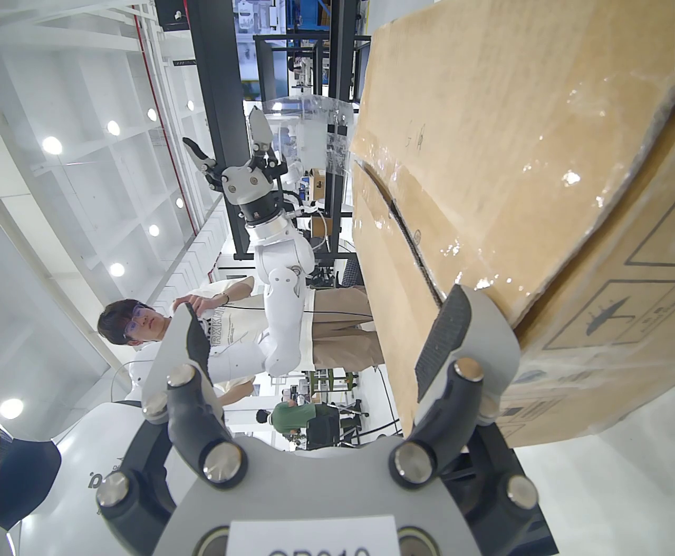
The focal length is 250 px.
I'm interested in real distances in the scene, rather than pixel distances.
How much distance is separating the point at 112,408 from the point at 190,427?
1.746 ft

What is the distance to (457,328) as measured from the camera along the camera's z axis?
0.083m

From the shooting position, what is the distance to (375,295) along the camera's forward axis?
25.1 centimetres

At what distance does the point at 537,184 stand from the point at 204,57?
769mm

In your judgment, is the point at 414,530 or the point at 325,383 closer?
the point at 414,530

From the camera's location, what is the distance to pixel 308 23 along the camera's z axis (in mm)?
2670

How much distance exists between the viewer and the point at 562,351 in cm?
8.2

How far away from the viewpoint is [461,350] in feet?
0.250

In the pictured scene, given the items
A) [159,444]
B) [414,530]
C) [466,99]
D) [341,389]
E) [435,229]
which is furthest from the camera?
[341,389]

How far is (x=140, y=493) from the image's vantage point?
5.4cm

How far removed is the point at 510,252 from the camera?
78mm

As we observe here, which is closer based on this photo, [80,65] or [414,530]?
[414,530]

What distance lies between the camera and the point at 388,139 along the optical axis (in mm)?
194

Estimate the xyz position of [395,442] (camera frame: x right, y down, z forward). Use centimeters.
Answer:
(1.5, 4.0, 6.1)

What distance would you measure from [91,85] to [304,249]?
5666 mm

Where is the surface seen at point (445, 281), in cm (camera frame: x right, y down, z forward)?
(5.2, 0.3, 11.7)

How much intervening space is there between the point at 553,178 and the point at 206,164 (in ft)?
1.422

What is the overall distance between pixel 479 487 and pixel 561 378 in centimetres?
6.7

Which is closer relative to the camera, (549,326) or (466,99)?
(549,326)

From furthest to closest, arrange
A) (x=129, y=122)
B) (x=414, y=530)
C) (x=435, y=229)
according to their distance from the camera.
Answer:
(x=129, y=122) → (x=435, y=229) → (x=414, y=530)

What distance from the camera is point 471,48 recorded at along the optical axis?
0.305ft

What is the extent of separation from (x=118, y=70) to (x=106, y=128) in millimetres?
1081

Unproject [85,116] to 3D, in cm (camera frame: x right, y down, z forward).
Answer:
(-384.0, -251.9, 359.5)
